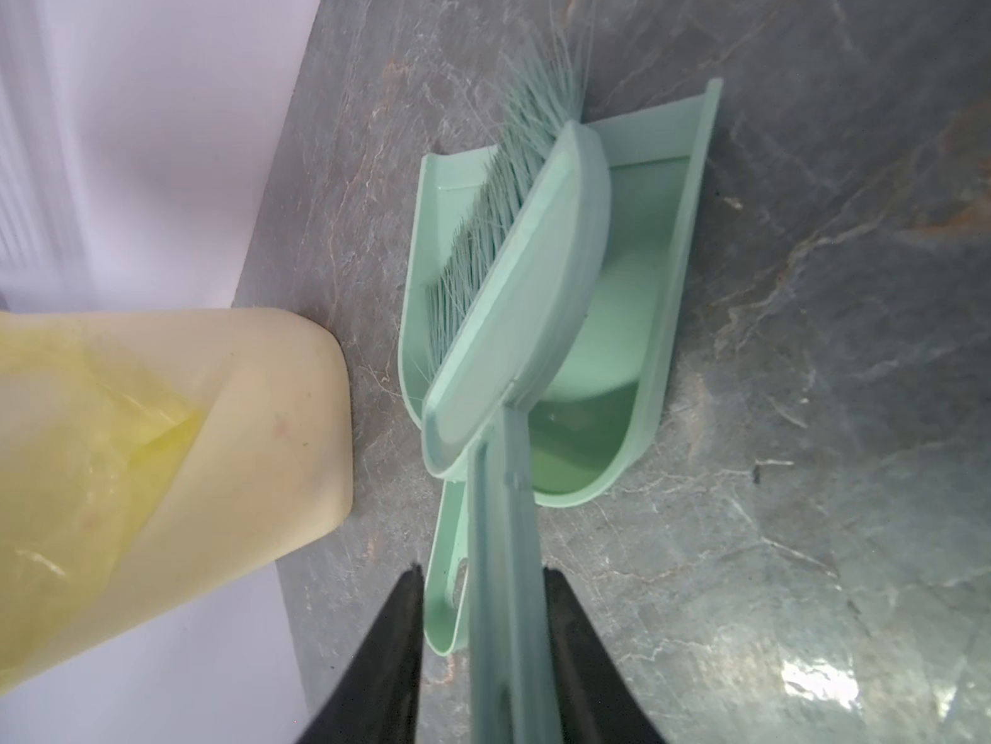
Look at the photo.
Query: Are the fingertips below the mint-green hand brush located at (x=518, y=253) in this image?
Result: yes
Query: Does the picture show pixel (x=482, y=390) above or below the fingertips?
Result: above
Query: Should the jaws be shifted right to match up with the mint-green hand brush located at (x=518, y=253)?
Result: yes
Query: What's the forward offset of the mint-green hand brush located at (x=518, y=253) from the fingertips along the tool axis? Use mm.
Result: approximately 76 mm
